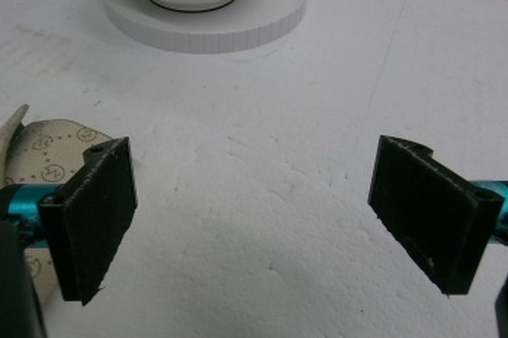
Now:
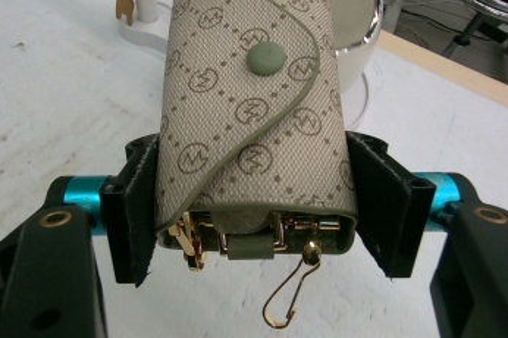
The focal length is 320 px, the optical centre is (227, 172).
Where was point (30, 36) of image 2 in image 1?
out of view
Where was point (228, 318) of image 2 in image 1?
[158, 204]
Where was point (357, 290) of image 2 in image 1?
[312, 160]
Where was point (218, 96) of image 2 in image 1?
out of view
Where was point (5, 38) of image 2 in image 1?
out of view
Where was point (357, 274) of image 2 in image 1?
[310, 145]
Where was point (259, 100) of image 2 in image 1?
out of view
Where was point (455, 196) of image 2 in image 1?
on the gripper
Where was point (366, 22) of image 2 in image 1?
out of view
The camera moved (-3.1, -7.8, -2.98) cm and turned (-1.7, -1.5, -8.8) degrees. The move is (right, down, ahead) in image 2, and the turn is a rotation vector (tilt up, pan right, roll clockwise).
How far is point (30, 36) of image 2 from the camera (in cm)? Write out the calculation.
Match in image 1: out of view, so can't triangulate
Estimated depth ~ 30.6 cm
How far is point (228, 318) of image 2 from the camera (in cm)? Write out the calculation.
Match in image 1: (158, 204)
Lens distortion: small
Corrected for the turn = (158, 204) rotated by (1.7, 1.5, 8.8) degrees = (164, 184)
Shift in y = 184 - 318 = -134 px
Pixels from centre = 184 - 172 = 12 px
Depth = (focal length * move down - pixels from centre * move ahead) / shift = (320 * (-7.8) - 12 * (-2.98)) / (-134) = (-2496 - (-35.76)) / (-134) = -2460.24 / (-134) = 18.4 cm
